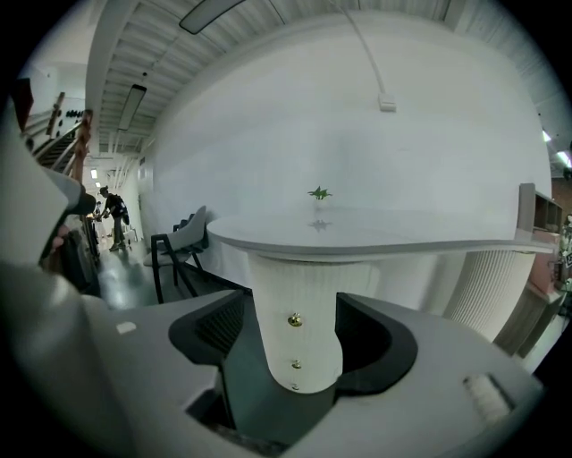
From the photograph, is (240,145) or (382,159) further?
(240,145)

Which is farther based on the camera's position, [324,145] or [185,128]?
[185,128]

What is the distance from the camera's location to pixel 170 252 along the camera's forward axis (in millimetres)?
684

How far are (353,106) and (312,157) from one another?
1.237ft

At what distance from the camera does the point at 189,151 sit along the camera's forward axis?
42.82 inches

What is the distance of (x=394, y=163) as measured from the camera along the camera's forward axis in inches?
21.01

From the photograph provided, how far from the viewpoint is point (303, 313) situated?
0.223 metres

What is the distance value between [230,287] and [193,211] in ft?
2.706

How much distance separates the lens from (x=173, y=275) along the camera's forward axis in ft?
3.402

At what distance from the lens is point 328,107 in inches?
23.38

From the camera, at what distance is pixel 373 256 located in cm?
12.8

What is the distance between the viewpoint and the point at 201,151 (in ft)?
3.310

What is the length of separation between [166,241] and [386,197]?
4.212 feet

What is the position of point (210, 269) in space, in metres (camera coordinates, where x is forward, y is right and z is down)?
(1.215, -0.810, 0.458)

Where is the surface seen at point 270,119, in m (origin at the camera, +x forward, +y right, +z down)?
(0.730, -0.126, -0.680)

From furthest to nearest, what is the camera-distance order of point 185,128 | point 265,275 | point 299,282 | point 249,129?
1. point 185,128
2. point 249,129
3. point 265,275
4. point 299,282

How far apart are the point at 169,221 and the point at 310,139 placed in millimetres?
1971

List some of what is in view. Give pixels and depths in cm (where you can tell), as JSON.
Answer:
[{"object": "white ribbed pedestal", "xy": [295, 304], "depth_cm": 22.2}, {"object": "round worktop", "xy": [375, 233]}]
